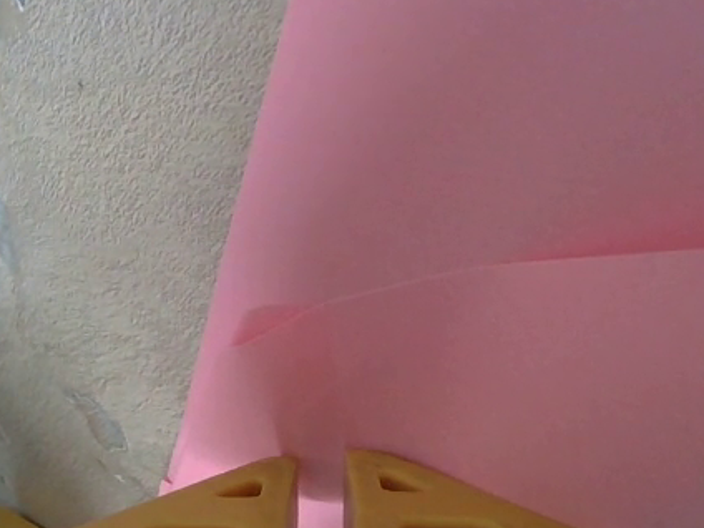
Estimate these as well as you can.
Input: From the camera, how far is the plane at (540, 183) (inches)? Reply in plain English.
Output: Its depth is about 2.5 inches.
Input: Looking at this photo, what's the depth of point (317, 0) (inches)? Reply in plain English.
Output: Looks like 2.6 inches.
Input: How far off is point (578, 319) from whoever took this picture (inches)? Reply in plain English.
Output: Maybe 2.6 inches.
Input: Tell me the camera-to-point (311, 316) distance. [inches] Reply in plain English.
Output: Looks like 3.3 inches.
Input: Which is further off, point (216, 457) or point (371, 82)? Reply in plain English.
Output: Point (216, 457) is deeper.
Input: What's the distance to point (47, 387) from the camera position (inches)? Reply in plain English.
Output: Approximately 4.8 inches.
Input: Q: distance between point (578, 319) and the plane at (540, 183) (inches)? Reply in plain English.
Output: Around 0.6 inches.
